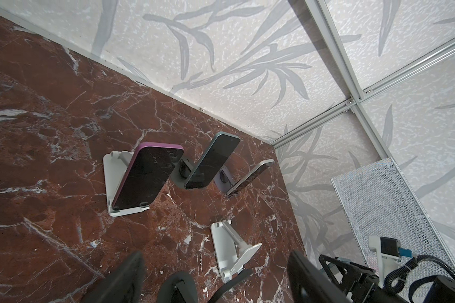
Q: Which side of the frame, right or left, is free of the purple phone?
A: right
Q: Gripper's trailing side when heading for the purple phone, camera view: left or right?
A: right
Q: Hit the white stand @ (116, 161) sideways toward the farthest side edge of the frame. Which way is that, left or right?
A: right
